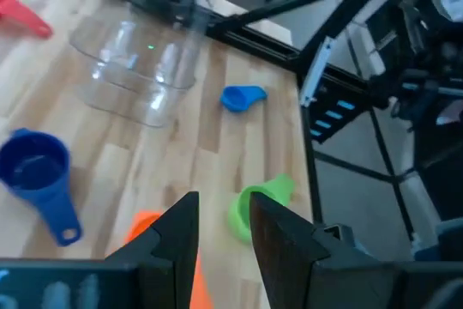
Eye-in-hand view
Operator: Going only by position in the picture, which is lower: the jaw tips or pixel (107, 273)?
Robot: Pixel (107, 273)
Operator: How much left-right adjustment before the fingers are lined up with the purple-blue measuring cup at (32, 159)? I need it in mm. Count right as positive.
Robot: -227
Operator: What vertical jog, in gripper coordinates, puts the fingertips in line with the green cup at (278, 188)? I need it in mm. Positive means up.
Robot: -135
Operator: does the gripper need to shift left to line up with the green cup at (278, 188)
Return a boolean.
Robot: False
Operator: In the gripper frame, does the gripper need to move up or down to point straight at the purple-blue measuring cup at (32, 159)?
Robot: down
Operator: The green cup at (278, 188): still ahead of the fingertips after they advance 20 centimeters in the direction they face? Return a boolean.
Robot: True
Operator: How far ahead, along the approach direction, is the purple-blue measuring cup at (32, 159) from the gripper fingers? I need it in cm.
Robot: 23.0
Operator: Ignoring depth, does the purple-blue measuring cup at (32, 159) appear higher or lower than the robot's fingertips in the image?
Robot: Higher
